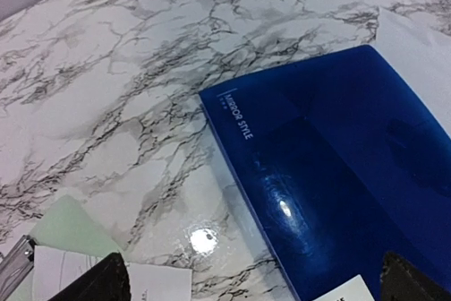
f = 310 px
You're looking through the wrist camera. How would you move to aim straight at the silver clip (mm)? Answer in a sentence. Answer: It needs 226 mm to the left and 126 mm down.
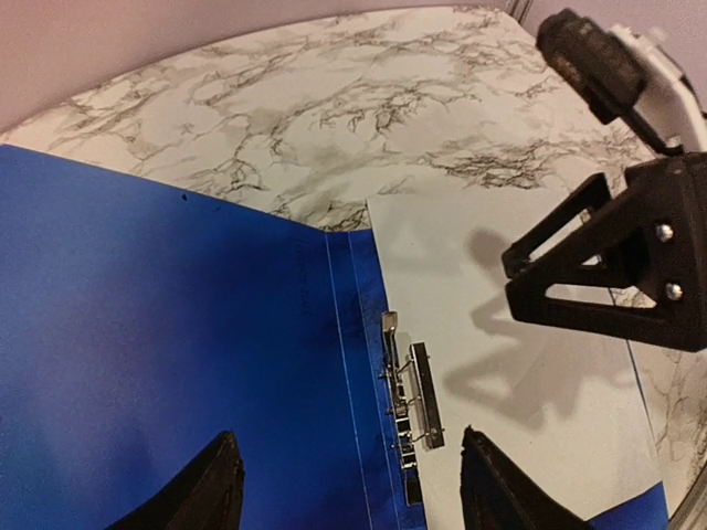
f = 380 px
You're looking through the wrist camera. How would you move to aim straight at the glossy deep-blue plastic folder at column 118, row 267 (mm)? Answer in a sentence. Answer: It needs 124 mm to the left and 9 mm up.
